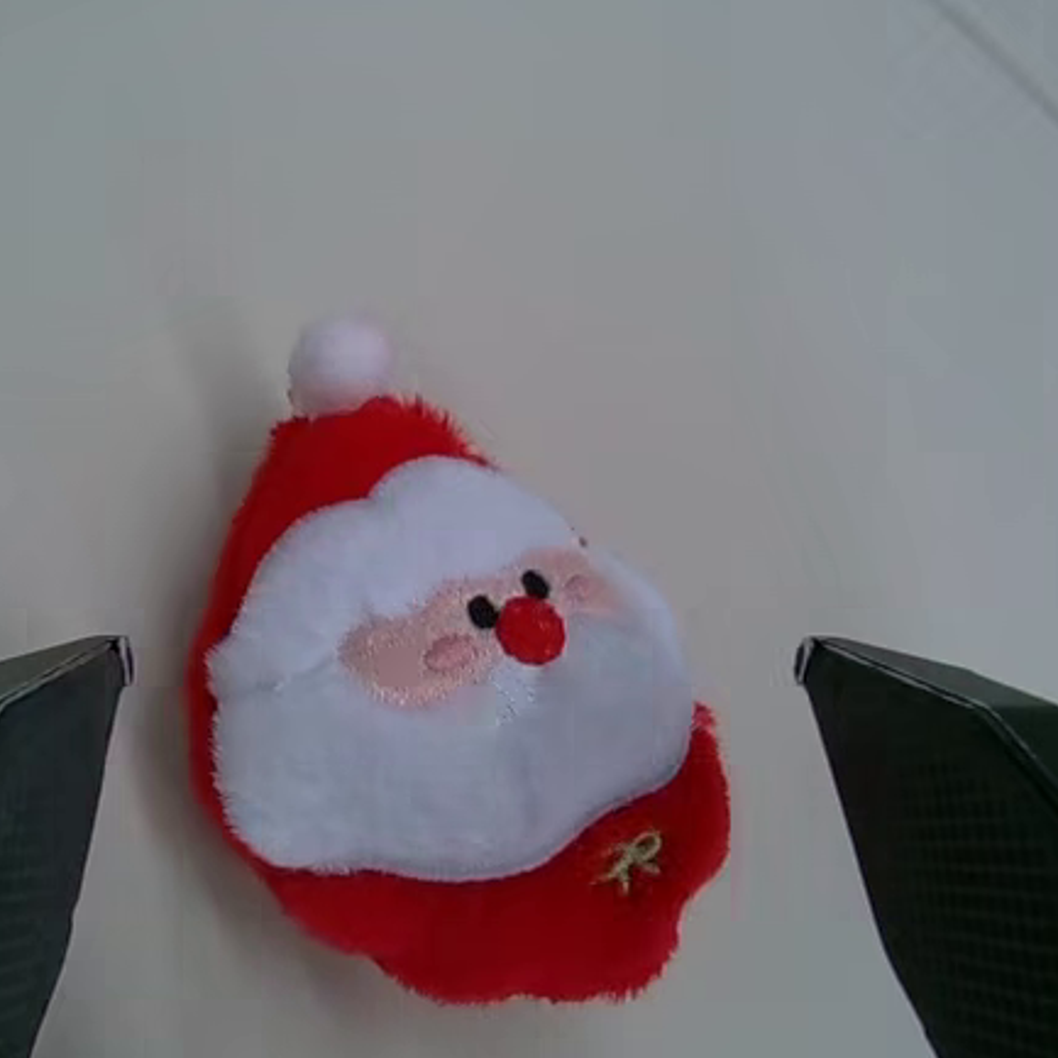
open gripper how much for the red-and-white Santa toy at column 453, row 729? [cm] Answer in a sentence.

A grasp on the red-and-white Santa toy at column 453, row 729 requires a jaw opening of about 7.9 centimetres.

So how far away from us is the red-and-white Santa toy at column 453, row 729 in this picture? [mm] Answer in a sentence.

In this image, the depth of the red-and-white Santa toy at column 453, row 729 is roughly 114 millimetres.

